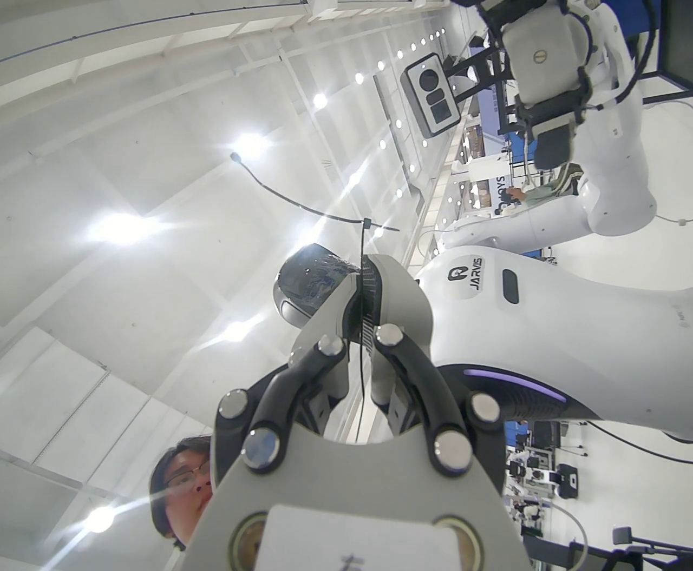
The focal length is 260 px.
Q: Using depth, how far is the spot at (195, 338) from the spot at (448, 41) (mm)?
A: 9711 millimeters
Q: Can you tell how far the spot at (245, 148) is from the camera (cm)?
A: 381 centimeters
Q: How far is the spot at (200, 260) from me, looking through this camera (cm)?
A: 361 centimeters
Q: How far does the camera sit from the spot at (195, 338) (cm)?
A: 364 centimeters
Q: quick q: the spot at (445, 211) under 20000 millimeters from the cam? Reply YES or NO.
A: YES
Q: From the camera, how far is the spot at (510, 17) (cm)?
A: 16 centimeters
